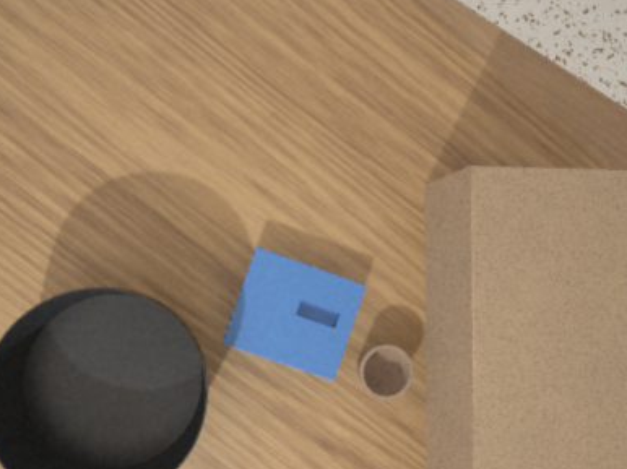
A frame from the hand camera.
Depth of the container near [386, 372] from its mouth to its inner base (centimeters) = 1.6
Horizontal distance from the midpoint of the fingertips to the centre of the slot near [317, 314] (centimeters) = 4.2
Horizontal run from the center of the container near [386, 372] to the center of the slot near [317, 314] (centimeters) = 5.7
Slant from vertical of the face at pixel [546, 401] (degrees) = 90
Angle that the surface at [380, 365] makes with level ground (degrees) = 0
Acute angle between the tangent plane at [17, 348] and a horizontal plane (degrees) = 82
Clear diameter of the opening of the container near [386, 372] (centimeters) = 3.0
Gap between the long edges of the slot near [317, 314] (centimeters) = 1.0
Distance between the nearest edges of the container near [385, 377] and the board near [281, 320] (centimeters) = 1.2
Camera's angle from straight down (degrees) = 9
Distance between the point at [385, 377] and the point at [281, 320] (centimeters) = 8.2
